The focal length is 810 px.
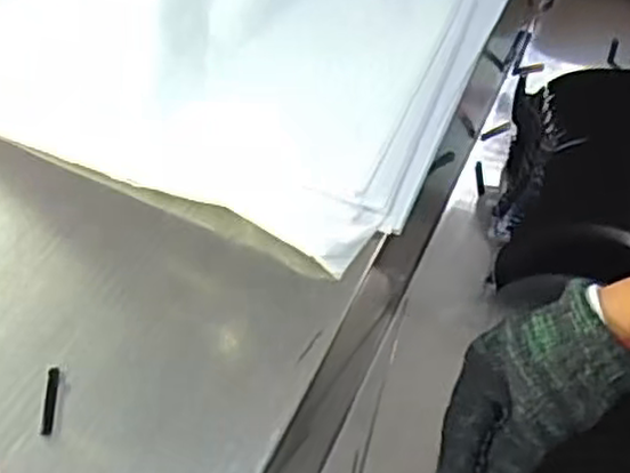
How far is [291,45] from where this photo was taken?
59.1cm

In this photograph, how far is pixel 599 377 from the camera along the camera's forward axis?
0.44 metres

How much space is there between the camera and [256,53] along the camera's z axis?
596 millimetres

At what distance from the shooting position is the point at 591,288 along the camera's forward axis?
46.8 centimetres

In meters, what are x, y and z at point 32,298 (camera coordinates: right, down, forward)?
(-0.151, 0.032, 0.452)

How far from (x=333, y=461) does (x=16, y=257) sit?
230mm

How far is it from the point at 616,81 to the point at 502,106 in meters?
0.12

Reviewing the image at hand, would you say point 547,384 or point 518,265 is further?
point 518,265

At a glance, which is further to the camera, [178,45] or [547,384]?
[178,45]

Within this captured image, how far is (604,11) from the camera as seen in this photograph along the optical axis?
0.97 meters

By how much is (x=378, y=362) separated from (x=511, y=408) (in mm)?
119

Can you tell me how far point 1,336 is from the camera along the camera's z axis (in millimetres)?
438

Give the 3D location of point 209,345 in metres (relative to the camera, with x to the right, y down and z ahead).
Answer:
(-0.055, 0.056, 0.440)

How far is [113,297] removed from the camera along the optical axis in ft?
1.49

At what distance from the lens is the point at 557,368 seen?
1.448 ft

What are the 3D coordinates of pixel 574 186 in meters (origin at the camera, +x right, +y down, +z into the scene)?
(0.231, -0.044, 0.706)

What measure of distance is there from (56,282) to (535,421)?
0.27m

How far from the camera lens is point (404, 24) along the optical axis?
0.58 m

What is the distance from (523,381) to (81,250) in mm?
256

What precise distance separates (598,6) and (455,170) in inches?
16.22
